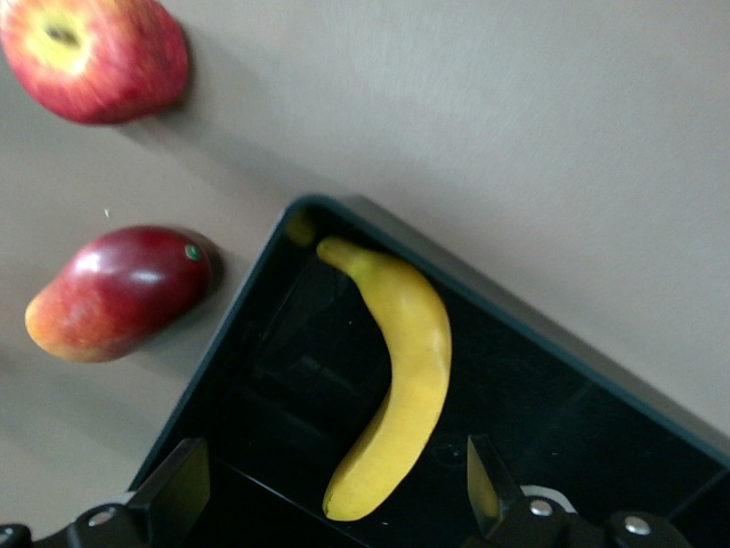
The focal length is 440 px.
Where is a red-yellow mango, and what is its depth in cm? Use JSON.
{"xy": [120, 291], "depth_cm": 23.0}
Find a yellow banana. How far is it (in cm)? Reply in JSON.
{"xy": [399, 378], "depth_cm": 23.2}
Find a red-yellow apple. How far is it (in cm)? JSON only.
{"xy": [97, 58], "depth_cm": 19.7}
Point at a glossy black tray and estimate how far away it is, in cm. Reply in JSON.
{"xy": [570, 400], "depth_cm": 27.7}
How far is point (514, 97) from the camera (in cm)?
23.1
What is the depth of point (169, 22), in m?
0.219
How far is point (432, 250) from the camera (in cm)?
25.9
